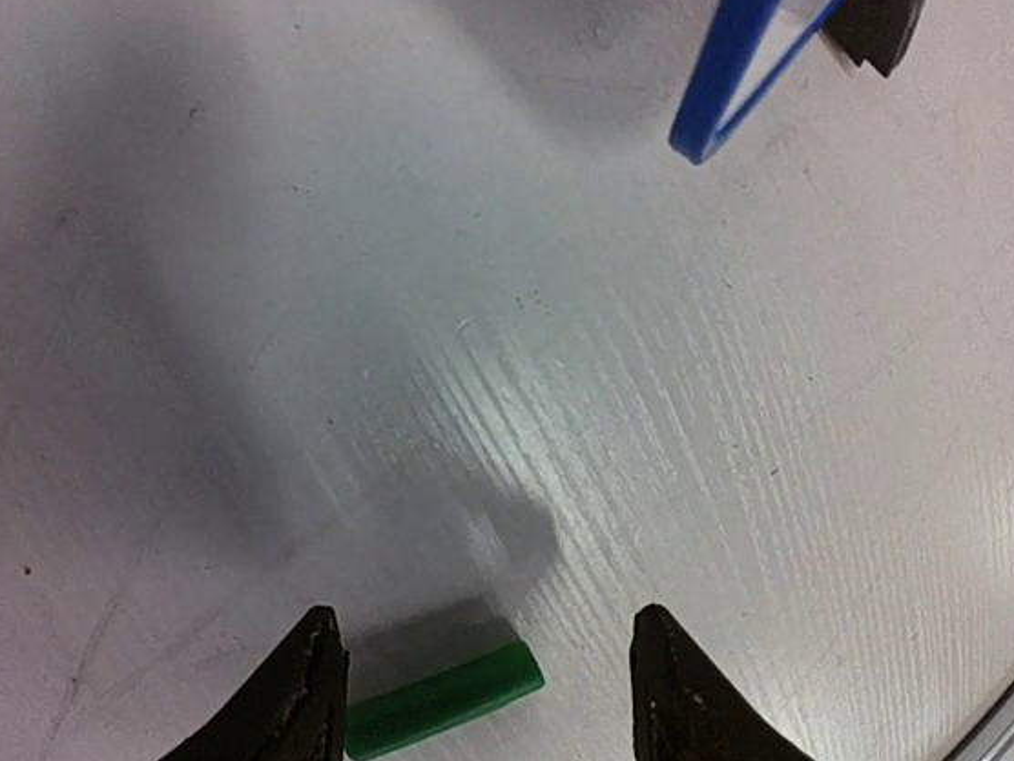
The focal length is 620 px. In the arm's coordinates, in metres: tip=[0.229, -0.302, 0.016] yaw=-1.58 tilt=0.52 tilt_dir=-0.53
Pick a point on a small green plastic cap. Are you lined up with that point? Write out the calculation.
Small green plastic cap: pixel (476, 688)
Where the gripper would land: (469, 585)
Gap right in the picture ≈ 0.000 m
Gap up in the picture ≈ -0.022 m
Picture right, in the arm's axes = (cos(yaw), sin(yaw)) = (cos(-1.58), sin(-1.58)) = (-0.009, -1.000)
Picture up, in the arm's axes = (-sin(yaw), cos(yaw)) = (1.000, -0.009)
Move = gap right × picture right + gap up × picture up = 0.000 × (-0.009, -1.000) + (-0.022) × (1.000, -0.009) = (-0.022, 0.000) m
Target = tip + move = (0.229, -0.302) + (-0.022, 0.000) = (0.207, -0.302) m
Distance to move = √((-0.022)² + 0.000²) = 0.022 m
Lined up (within 0.02 m)? 0.022 ≥ 0.02, so no
